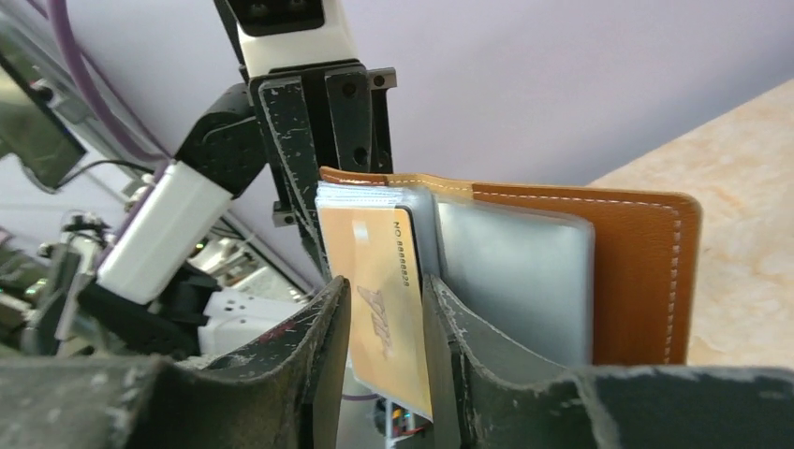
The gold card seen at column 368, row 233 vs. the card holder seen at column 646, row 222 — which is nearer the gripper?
the gold card
